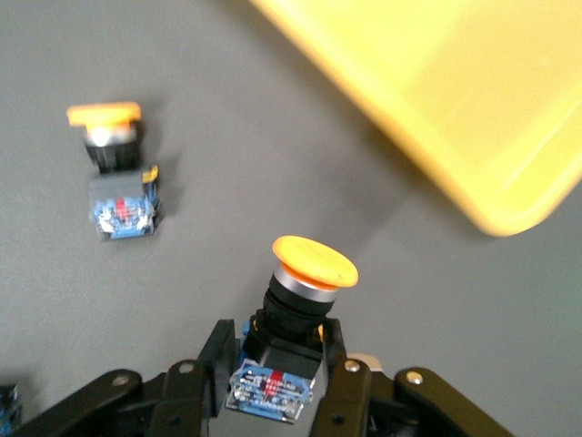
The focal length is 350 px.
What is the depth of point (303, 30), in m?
0.201
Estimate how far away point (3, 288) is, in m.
0.238
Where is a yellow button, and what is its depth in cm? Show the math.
Position in the image: (314, 263)
Opposite edges: (273, 247), (357, 280)
Apparent size = √((357 - 273)² + (280 - 247)²) = 90 px
Actual size ≈ 3.8 cm
Distance = focal length · actual size / apparent size = 350 · 3.8 / 90 = 14.8 cm
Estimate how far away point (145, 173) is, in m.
0.215
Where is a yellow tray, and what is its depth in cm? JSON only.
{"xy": [471, 82], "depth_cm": 25.8}
